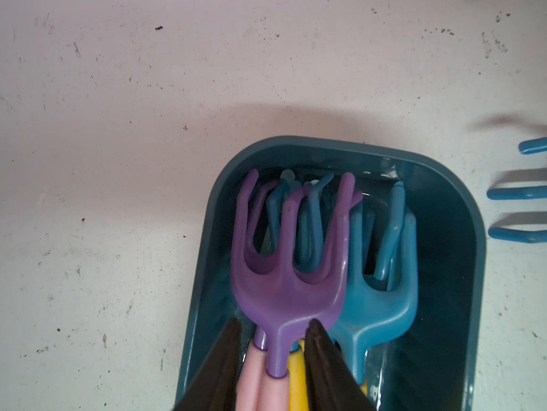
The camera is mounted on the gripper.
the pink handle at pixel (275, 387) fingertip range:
70 mm
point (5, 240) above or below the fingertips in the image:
above
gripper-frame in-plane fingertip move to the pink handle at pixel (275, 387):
right 3 mm / down 68 mm
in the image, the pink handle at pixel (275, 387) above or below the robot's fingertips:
below
